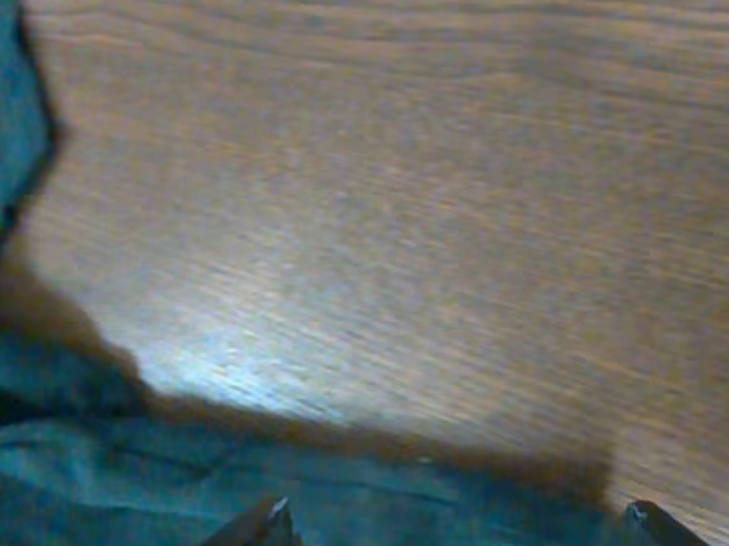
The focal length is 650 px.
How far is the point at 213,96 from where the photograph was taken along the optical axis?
0.625ft

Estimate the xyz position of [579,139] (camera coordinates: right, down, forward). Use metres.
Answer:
(0.044, -0.027, 0.129)

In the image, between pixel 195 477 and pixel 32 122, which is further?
pixel 32 122

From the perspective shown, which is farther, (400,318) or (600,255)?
(400,318)

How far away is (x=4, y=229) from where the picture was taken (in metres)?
0.240

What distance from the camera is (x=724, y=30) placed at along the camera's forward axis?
0.115m

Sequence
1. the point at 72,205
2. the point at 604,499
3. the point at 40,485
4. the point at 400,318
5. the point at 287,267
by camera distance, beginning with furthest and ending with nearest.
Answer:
the point at 72,205
the point at 40,485
the point at 287,267
the point at 400,318
the point at 604,499

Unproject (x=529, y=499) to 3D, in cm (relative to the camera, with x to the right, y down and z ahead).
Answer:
(3.4, 4.6, 12.6)

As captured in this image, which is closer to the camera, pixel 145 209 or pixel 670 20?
pixel 670 20

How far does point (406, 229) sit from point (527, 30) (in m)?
0.051

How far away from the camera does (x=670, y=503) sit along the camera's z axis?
113 mm

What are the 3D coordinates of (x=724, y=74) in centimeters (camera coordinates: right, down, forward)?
(6.7, -3.8, 11.4)

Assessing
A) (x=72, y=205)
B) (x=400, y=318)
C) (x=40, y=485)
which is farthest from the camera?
(x=72, y=205)

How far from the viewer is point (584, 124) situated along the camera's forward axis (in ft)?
0.422

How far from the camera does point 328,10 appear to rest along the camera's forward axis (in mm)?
170

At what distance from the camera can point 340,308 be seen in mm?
159

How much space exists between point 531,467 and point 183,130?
136 millimetres

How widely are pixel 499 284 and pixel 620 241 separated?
27mm

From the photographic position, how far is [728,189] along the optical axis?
4.40 inches

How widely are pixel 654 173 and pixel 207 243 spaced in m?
0.120

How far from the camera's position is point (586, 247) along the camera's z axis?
0.414 feet

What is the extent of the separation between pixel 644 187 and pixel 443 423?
0.065 meters
